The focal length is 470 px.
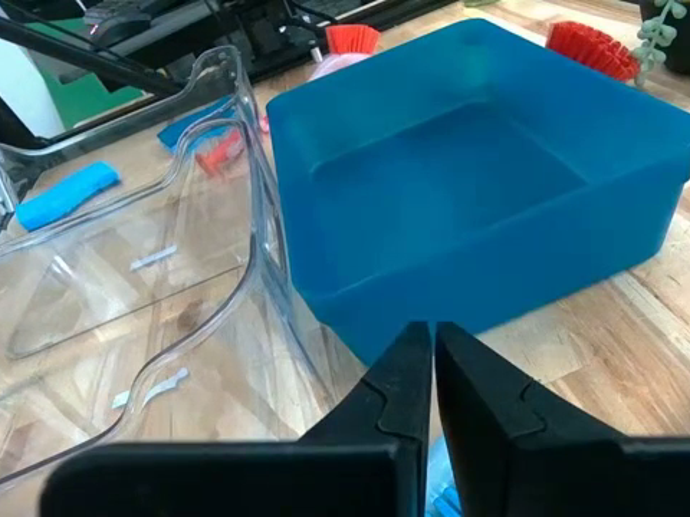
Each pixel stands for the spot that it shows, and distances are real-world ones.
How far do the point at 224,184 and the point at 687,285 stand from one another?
1.236 ft

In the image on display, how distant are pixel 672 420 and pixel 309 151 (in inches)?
13.00

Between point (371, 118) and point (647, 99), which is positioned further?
point (371, 118)

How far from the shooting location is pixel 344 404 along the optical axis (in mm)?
67

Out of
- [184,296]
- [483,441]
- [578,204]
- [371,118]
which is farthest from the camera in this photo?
[371,118]

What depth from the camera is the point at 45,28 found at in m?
0.655

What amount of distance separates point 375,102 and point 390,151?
0.168 feet

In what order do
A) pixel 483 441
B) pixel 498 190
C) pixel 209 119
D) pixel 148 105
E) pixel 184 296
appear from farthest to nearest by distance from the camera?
1. pixel 148 105
2. pixel 209 119
3. pixel 184 296
4. pixel 498 190
5. pixel 483 441

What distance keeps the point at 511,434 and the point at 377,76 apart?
38.8 centimetres

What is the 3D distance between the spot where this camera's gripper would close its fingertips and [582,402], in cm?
11.3

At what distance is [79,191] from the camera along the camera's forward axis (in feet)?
1.821

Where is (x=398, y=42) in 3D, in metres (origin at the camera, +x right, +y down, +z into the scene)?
(0.073, -0.291, 0.616)

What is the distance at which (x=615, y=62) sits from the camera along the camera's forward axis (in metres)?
0.325

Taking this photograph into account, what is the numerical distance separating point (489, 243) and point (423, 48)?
0.863 feet

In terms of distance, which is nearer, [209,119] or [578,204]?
[578,204]

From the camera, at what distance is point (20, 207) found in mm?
549

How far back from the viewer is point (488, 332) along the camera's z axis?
0.224 m

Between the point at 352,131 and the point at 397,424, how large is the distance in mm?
384

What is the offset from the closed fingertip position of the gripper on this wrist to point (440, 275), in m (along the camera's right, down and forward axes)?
(0.019, -0.011, 0.086)

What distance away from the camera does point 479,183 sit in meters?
0.317

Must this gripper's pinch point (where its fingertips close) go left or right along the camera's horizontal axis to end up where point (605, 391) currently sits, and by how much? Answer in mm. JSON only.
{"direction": "right", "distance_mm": 86}

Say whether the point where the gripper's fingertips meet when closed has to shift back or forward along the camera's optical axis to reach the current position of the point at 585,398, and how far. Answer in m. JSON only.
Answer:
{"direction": "forward", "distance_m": 0.075}

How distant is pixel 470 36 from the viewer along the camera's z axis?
1.250 feet

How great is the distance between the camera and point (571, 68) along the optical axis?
10.78 inches

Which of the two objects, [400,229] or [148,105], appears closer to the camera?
[400,229]

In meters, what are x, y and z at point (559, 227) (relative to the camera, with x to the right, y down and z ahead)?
(0.093, -0.013, 0.192)

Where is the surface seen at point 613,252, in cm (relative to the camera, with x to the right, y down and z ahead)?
(12.8, -0.3, 20.9)
